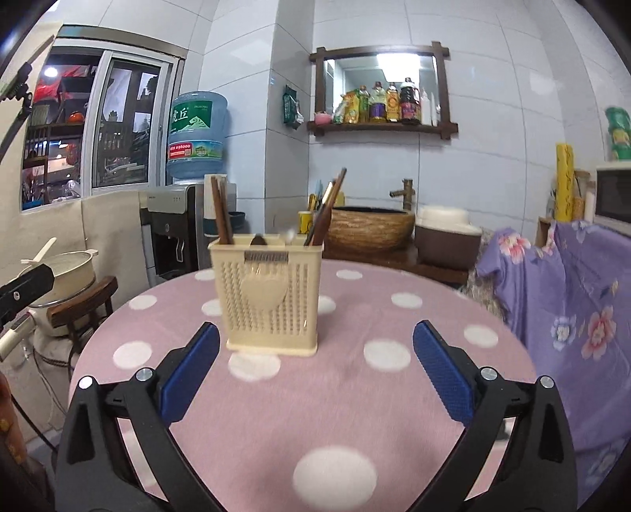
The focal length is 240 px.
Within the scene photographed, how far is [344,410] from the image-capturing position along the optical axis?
0.22 metres

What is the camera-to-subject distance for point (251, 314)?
302 mm

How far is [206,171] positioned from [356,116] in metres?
0.73

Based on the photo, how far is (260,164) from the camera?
0.94 meters

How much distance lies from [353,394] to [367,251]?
2.101 feet

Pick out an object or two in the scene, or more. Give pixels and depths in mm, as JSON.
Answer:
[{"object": "woven basin", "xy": [371, 229], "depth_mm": 800}]

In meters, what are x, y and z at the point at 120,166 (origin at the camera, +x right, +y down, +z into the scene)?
(-0.900, -0.402, 0.786)

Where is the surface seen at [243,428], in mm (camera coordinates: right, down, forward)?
(-73, 175, 189)

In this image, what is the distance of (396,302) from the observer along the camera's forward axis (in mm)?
481

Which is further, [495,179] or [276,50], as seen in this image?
[495,179]

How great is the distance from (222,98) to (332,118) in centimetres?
54.7

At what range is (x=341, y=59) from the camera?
1.04 meters

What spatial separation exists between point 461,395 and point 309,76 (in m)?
1.50

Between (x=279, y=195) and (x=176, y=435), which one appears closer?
(x=176, y=435)

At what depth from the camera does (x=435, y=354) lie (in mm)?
84

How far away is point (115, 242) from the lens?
77.2 centimetres

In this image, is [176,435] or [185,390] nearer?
[185,390]

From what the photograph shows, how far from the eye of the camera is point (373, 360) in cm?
30.3
